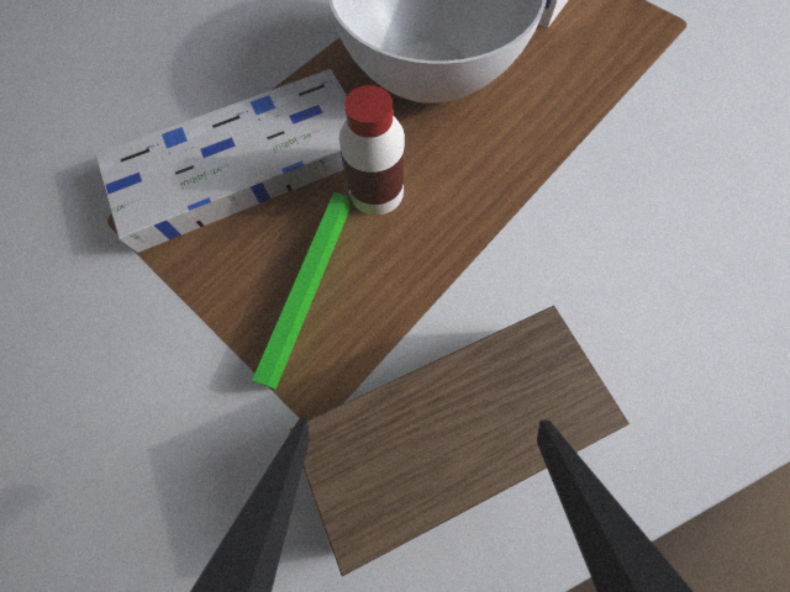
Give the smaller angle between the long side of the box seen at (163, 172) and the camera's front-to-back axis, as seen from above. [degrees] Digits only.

66

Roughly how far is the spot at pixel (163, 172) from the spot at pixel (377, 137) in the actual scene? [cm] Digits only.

18

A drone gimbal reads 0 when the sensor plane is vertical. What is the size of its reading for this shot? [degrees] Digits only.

70

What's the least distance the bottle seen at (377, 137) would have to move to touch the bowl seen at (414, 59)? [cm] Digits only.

4

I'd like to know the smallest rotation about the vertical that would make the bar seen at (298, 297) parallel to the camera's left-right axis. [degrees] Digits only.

72

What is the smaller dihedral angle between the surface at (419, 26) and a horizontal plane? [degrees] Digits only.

43

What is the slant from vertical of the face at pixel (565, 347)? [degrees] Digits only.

90

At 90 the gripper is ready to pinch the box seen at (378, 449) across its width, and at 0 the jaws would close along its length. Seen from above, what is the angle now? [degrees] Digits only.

25

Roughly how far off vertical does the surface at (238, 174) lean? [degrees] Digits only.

90

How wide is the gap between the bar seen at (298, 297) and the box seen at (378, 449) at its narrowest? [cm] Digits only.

4

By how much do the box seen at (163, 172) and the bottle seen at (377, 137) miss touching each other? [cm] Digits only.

1

